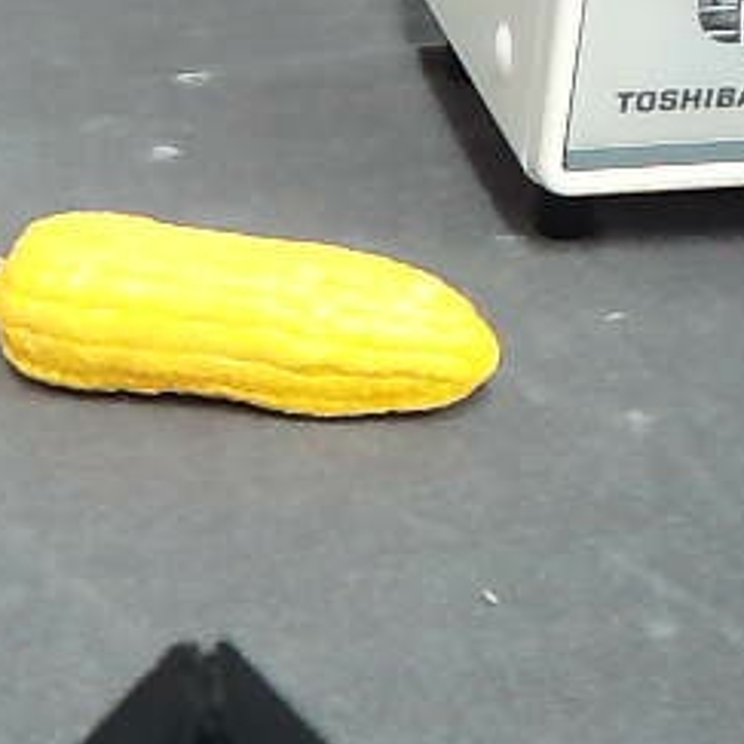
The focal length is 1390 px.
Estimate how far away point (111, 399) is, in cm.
37.5
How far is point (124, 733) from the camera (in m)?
0.108
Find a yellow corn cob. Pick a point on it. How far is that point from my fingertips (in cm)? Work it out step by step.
Where the fingertips would meet: pixel (211, 743), depth ≈ 12.3 cm
Yellow corn cob: pixel (105, 301), depth ≈ 35.5 cm
Forward = object depth − fingertip depth = 35.5 − 12.3 = 23.2 cm
Right of the fingertips ≈ -2.5 cm
Down from the fingertips ≈ -5.7 cm
Straight-line distance = √(forward² + right² + down²) = √(23.2² + (-2.5)² + (-5.7)²) = 24.0 cm
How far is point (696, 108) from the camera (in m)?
0.402
